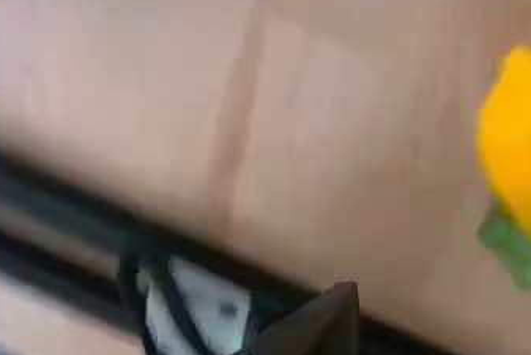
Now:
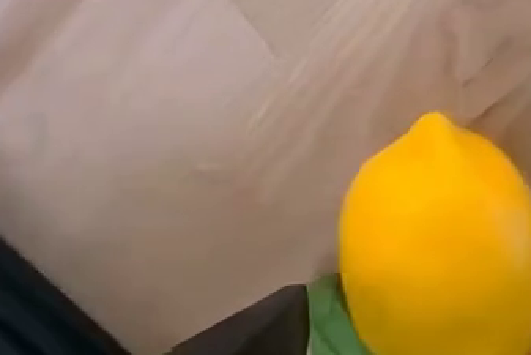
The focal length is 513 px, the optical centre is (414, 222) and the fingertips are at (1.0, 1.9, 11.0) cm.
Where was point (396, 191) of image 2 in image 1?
[511, 121]
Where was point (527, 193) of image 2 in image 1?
out of view
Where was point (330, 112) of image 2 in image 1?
[444, 87]
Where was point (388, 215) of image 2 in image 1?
[513, 141]
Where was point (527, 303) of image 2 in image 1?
out of view
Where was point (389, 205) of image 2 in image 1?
[511, 134]
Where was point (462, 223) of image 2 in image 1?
out of view
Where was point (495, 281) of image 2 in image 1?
out of view
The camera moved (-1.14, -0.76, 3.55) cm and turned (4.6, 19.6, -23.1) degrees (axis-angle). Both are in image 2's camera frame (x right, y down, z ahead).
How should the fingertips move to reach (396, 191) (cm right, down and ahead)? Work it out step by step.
Same point in image 1: (511, 121)
Lens distortion: small
Corrected for the turn = (511, 121) rotated by (-4.6, -19.6, 23.1) degrees = (361, 174)
Disparity in x = 361 - 396 = -35 px
Pixels from centre = 361 - 414 = -53 px
Depth = (focal length * move right - pixels from centre * move ahead) / disparity = (513 * (-1.14) - (-53) * 3.55) / (-35) = (-584.82 - (-188.15)) / (-35) = -396.67 / (-35) = 11.3 cm
Right of the camera = (x - centre x) * depth / focal length = (396 - 414) * 11.3 / 513 = -0.4 cm
Down from the camera = (y - centre y) * depth / focal length = (191 - 222) * 11.3 / 513 = -0.7 cm
From the fingertips = (right, down, depth) - fingertips = (-0.4, -0.7, 11.3) - (1.0, 1.9, 11.0) = (-1.4, -2.6, 0.3) cm
Would closing now pinch that exact spot? no
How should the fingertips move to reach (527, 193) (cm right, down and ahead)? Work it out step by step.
Same point in image 1: out of view, so can't triangulate
Estimated depth: about 12.2 cm
Right of the camera = (x - centre x) * depth / focal length = (527 - 414) * 12.2 / 513 = 2.7 cm
Down from the camera = (y - centre y) * depth / focal length = (193 - 222) * 12.2 / 513 = -0.7 cm
From the fingertips = (right, down, depth) - fingertips = (2.7, -0.7, 12.2) - (1.0, 1.9, 11.0) = (1.7, -2.6, 1.2) cm
Would closing now pinch that exact spot? no
